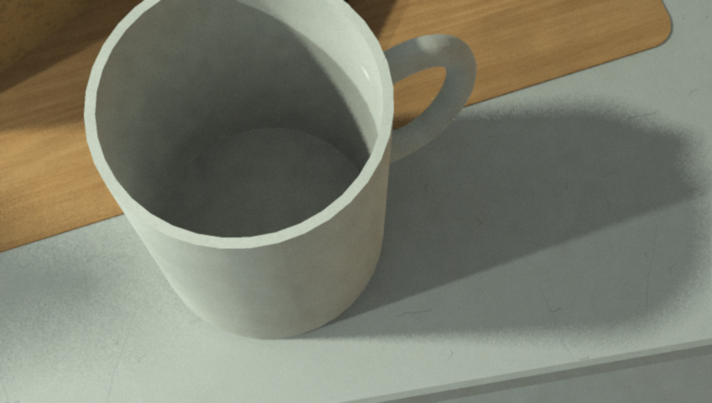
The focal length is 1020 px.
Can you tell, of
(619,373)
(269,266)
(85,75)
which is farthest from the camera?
(619,373)

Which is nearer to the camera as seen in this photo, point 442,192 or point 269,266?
point 269,266

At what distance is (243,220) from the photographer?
0.382 meters

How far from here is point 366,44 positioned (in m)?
0.288

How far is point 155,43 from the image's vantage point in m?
0.307

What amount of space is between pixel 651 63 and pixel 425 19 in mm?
92

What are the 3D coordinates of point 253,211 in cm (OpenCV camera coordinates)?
(-3.8, 0.4, 38.3)

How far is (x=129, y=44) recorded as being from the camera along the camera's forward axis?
29.4 centimetres

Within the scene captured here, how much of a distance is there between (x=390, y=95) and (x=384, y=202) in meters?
0.054

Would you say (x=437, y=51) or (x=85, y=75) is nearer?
(x=437, y=51)

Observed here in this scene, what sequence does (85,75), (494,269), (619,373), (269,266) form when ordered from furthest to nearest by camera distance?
(619,373) > (85,75) > (494,269) > (269,266)

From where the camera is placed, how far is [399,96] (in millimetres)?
403

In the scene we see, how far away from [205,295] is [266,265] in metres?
0.047

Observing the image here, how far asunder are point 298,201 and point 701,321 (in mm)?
154

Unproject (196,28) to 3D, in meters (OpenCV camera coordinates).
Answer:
(-0.049, -0.053, 0.314)

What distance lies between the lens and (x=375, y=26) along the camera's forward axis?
414 mm

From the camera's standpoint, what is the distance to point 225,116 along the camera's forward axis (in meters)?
0.376

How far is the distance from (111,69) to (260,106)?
9.3 cm

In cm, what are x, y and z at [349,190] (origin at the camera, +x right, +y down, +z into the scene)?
(-0.2, -0.3, 27.1)

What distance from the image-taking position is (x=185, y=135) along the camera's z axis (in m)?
0.368

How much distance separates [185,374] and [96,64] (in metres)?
0.131

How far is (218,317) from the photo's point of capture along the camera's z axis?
0.352 metres
